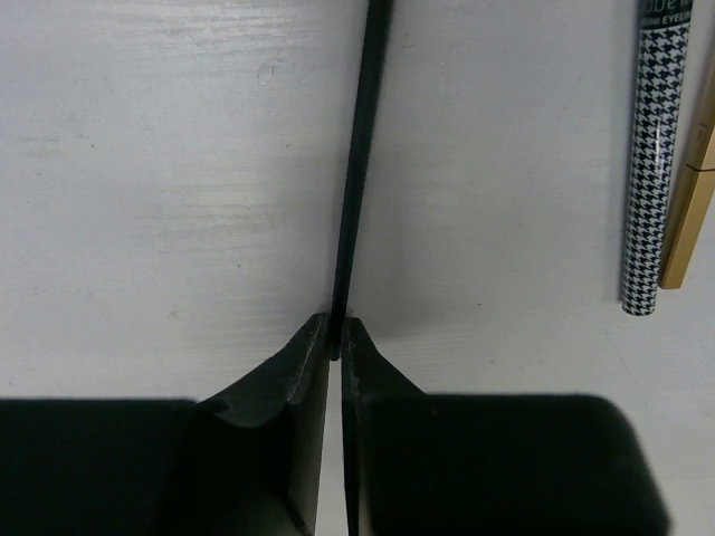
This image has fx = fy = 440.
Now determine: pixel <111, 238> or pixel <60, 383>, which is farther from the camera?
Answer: pixel <60, 383>
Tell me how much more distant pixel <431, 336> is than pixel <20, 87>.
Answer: 41 millimeters
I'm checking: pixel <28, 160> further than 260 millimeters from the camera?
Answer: nope
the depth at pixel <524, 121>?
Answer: 115 millimeters
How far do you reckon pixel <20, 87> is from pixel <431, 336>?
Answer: 138 millimeters
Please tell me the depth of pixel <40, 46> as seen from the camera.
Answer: 106 millimeters
